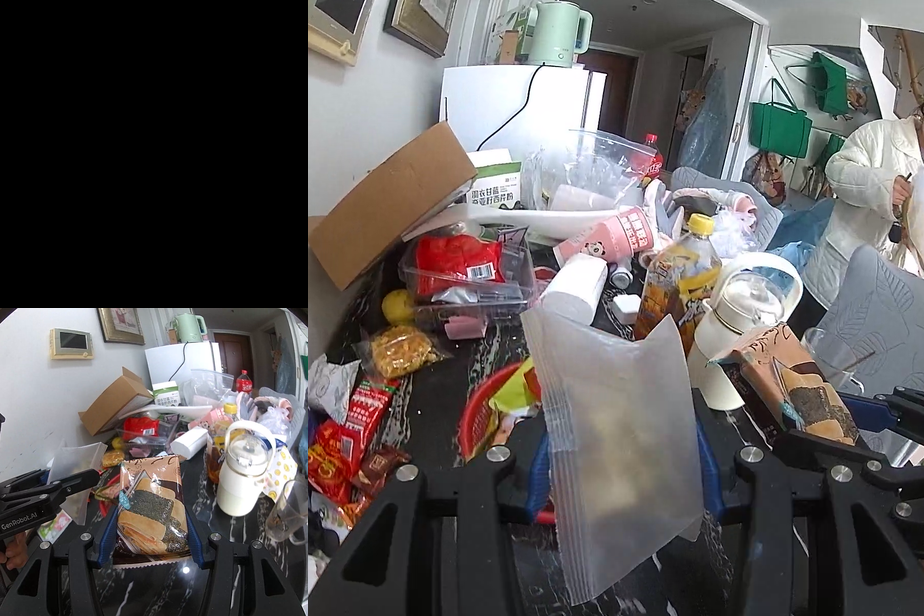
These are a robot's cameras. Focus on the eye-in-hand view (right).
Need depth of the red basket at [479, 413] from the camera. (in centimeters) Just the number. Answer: 25.9
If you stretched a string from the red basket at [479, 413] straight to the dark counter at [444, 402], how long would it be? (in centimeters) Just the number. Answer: 9.0
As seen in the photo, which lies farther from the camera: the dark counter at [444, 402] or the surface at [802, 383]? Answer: dark counter at [444, 402]
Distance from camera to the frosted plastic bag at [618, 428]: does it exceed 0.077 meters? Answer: yes
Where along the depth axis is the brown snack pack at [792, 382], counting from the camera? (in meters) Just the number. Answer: 0.132
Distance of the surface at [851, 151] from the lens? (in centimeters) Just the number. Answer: 65.7
